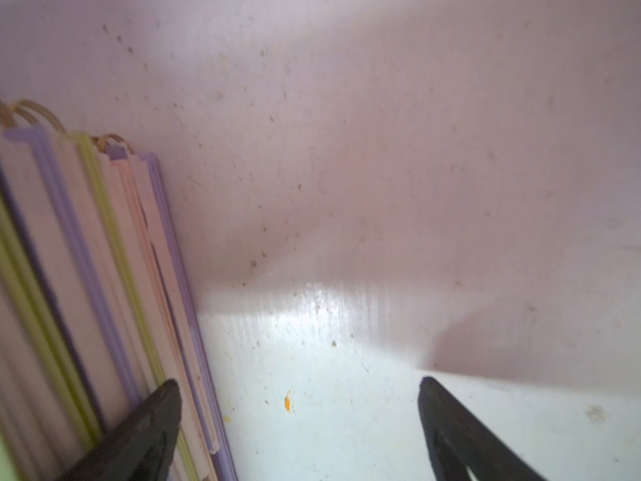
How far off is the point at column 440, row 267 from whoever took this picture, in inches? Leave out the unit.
3.8
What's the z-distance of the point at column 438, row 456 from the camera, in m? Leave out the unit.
0.084
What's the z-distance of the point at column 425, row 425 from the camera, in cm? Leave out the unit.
9.2
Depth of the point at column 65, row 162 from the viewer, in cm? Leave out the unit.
6.4
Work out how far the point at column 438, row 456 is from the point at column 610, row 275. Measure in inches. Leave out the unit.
2.9
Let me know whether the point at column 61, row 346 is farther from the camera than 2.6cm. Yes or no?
yes
